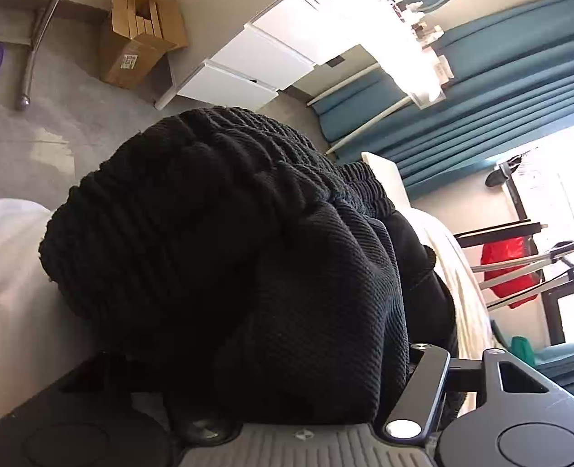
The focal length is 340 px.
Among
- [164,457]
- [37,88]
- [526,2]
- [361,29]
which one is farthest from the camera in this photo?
[526,2]

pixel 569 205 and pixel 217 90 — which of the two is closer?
pixel 217 90

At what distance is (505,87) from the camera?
1.449 meters

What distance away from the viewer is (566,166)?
157.9cm

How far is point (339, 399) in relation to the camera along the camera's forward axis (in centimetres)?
6.1

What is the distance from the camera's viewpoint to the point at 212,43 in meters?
0.873

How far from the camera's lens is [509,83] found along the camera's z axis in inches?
56.78

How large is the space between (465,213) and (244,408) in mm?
1965

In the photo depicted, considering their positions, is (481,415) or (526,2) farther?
(526,2)

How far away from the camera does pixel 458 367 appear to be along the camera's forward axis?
85 millimetres

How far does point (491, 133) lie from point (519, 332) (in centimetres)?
115.2

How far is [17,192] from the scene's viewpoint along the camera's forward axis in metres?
0.612

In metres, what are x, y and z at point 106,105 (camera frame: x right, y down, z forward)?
(-0.566, -0.402, 0.900)

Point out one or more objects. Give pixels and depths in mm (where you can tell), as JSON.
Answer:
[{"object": "black garment", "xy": [229, 242], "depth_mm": 81}, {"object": "ribbed elastic waistband", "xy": [192, 178]}, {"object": "cardboard box", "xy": [138, 37], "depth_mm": 794}]

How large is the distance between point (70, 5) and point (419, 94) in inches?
61.26

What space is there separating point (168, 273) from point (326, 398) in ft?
0.157

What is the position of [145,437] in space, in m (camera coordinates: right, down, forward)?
(-0.029, 0.039, 0.054)

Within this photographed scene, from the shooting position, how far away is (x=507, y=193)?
63.21 inches
